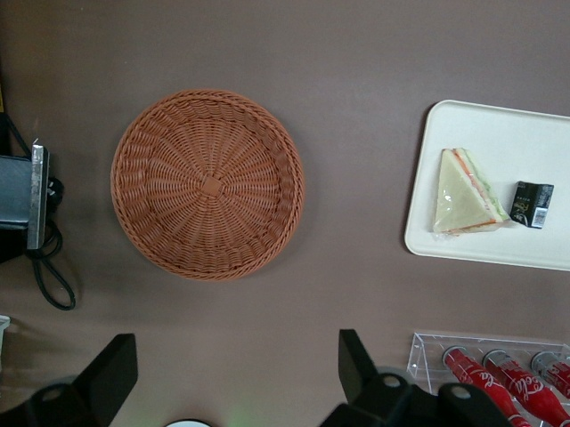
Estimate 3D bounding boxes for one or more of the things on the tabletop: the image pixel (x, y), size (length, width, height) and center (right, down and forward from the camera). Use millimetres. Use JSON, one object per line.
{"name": "round wicker basket", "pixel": [207, 184], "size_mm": [287, 285, 50], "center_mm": [-119, -42, 556]}

